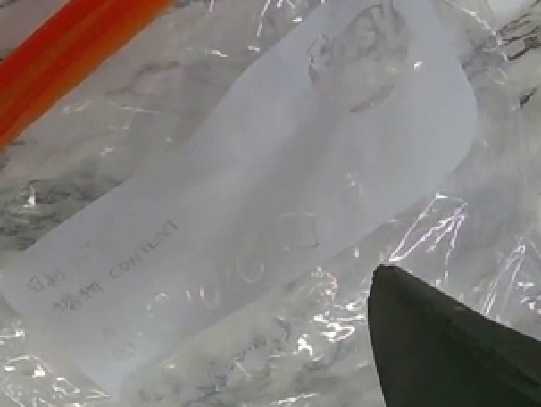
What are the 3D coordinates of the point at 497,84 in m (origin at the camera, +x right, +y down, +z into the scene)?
(0.065, -0.035, 0.211)

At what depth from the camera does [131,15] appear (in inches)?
5.58

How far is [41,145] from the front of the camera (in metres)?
0.176

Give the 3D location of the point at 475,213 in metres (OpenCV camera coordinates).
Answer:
(0.066, 0.003, 0.237)

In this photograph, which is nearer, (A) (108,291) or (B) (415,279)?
(B) (415,279)

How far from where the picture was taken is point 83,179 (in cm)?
18.5

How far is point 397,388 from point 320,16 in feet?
0.288

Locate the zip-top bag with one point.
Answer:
(291,348)

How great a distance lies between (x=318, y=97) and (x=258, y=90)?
0.051 ft

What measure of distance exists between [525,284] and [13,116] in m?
0.194

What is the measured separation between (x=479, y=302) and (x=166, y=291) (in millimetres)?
117

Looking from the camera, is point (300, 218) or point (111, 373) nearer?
point (300, 218)

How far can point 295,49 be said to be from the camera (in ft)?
0.574

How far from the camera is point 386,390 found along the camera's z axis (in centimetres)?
13.9

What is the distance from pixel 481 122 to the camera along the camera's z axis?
217mm

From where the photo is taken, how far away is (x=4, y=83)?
0.468ft

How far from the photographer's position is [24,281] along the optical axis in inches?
7.75

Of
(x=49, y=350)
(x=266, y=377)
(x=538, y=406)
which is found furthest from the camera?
(x=266, y=377)
